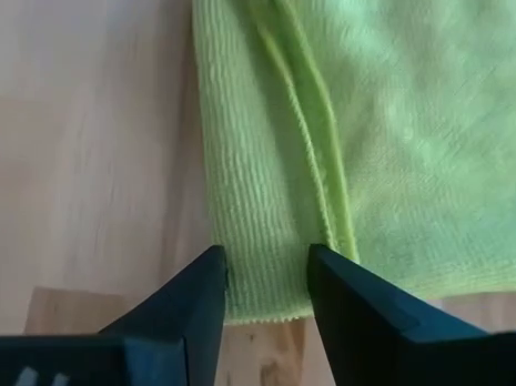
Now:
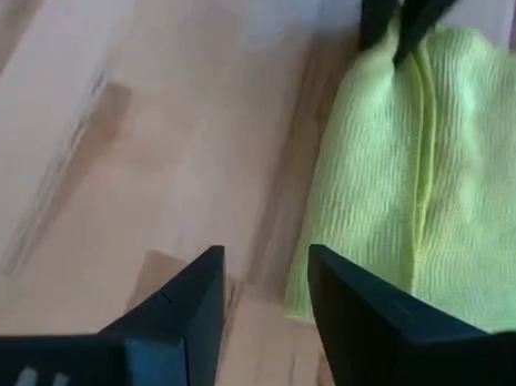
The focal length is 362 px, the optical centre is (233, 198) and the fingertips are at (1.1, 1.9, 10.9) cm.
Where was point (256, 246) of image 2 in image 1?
[164, 253]
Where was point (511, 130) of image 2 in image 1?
[434, 19]
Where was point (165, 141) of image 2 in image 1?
[33, 149]
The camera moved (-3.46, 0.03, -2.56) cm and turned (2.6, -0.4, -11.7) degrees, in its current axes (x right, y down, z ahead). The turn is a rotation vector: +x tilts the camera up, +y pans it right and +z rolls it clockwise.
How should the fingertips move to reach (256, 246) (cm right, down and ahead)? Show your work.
In image 1: (164, 253)
Lens distortion: small
With the camera's turn undone = (164, 253) rotated by (-2.6, 0.4, 11.7) degrees = (155, 255)
Disparity in x = 155 - 256 = -101 px
Pixels from centre = 155 - 233 = -78 px
Depth = (focal length × move right - pixels from centre × move ahead) / disparity = (362 × (-3.46) - (-78) × (-2.56)) / (-101) = (-1252.52 - 199.68) / (-101) = -1452.2 / (-101) = 14.4 cm
Right of the camera = (x - centre x) × depth / focal length = (256 - 233) × 14.4 / 362 = 0.9 cm
Down from the camera = (y - centre y) × depth / focal length = (246 - 198) × 14.4 / 362 = 1.9 cm
From the fingertips = (right, down, depth) - fingertips = (0.9, 1.9, 14.4) - (1.1, 1.9, 10.9) = (-0.2, 0.0, 3.5) cm
Is that point where the fingertips would close? no
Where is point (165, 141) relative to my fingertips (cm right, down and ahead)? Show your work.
In image 1: (33, 149)
Lens distortion: small
With the camera's turn undone = (33, 149) rotated by (-2.6, 0.4, 11.7) degrees = (50, 127)
Disparity in x = 50 - 165 = -115 px
Pixels from centre = 50 - 233 = -183 px
Depth = (focal length × move right - pixels from centre × move ahead) / disparity = (362 × (-3.46) - (-183) × (-2.56)) / (-115) = (-1252.52 - 468.48) / (-115) = -1721 / (-115) = 15.0 cm
Right of the camera = (x - centre x) × depth / focal length = (165 - 233) × 15.0 / 362 = -2.8 cm
Down from the camera = (y - centre y) × depth / focal length = (141 - 198) × 15.0 / 362 = -2.4 cm
From the fingertips = (right, down, depth) - fingertips = (-2.8, -2.4, 15.0) - (1.1, 1.9, 10.9) = (-3.9, -4.3, 4.1) cm
Is that point where the fingertips would close? no
